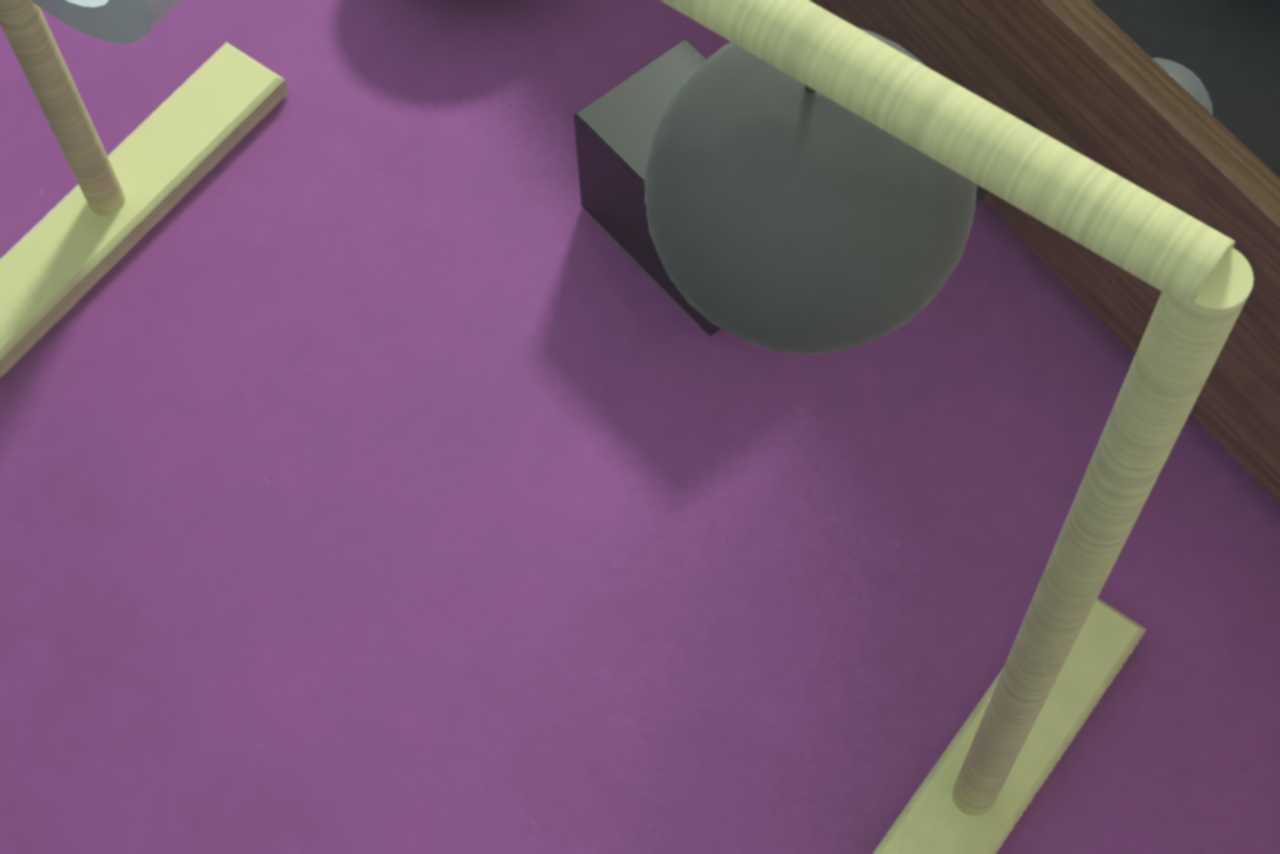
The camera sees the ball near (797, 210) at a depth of 363 mm.
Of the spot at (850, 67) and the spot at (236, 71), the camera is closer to the spot at (850, 67).
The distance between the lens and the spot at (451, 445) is 677 mm.
